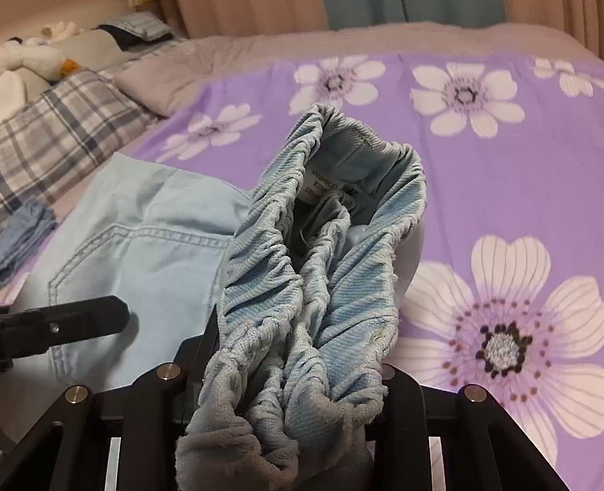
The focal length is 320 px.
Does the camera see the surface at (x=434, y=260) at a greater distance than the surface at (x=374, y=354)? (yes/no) yes
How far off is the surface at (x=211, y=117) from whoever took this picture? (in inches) 28.4in
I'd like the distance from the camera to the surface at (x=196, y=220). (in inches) 5.9in
